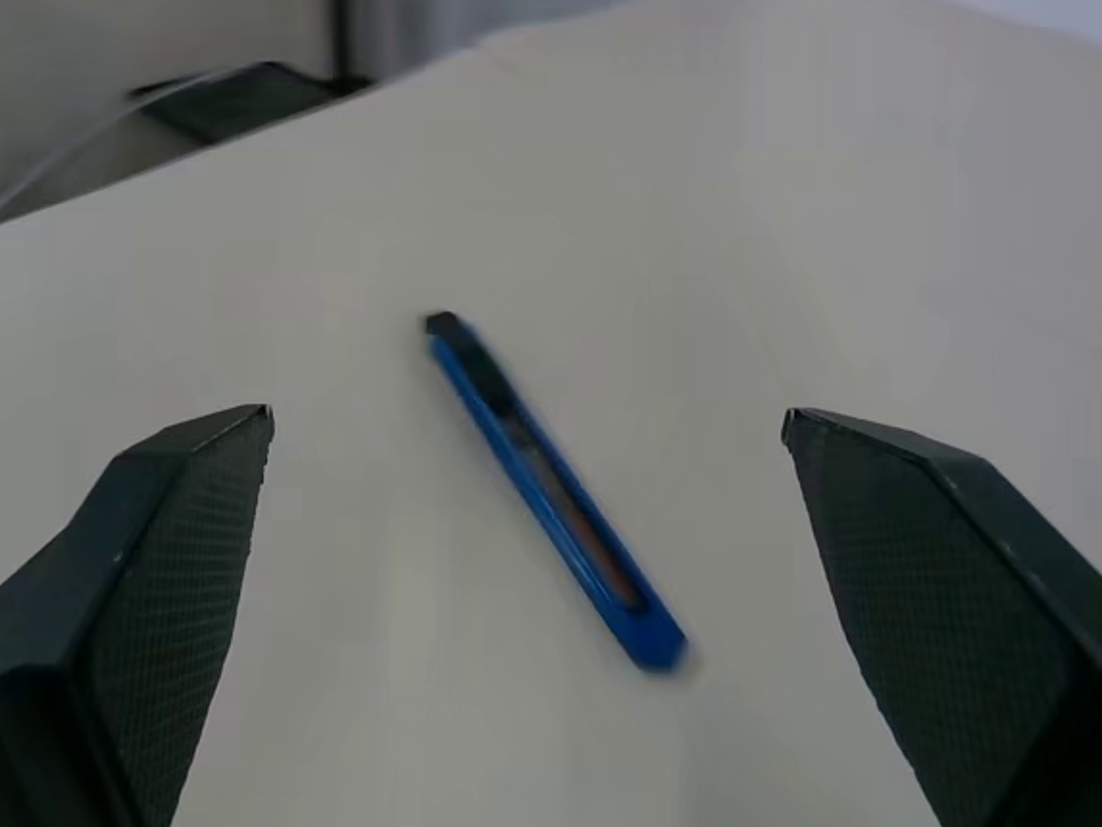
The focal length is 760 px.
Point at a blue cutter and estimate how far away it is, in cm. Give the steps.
Position in the image: (554, 491)
Opposite edges: (529, 507), (573, 476)
Size in the image = √((573 − 529)² + (507 − 476)²) = 54 px
Real size ≈ 1.4 cm
Distance from the camera = focal length × real size ÷ size in the image = 760 × 1.4 ÷ 54 = 19.7 cm
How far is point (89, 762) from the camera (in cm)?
5.8
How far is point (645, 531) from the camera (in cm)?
19.3
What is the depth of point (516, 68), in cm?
41.1
